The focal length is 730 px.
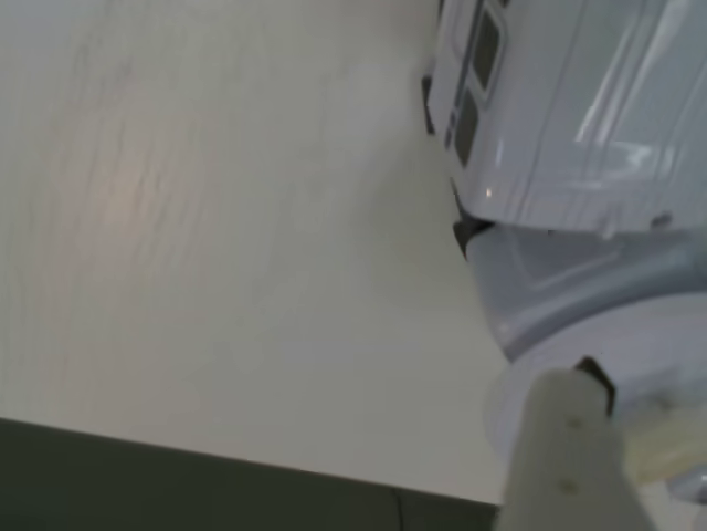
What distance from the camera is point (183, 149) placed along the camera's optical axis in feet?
0.631

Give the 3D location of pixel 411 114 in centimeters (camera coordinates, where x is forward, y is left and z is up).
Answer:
(19.0, -0.9, 3.9)

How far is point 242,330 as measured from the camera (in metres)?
0.234

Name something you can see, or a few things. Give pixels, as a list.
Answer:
- Shinkansen [576, 111]

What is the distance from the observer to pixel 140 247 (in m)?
0.211

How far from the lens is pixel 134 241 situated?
210mm

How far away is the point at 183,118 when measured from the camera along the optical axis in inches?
7.37

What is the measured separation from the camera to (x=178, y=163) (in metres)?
0.195

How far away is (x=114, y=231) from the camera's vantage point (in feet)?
0.680

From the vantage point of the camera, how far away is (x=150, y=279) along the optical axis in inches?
8.63

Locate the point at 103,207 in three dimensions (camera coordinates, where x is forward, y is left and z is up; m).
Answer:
(0.202, 0.078, 0.016)
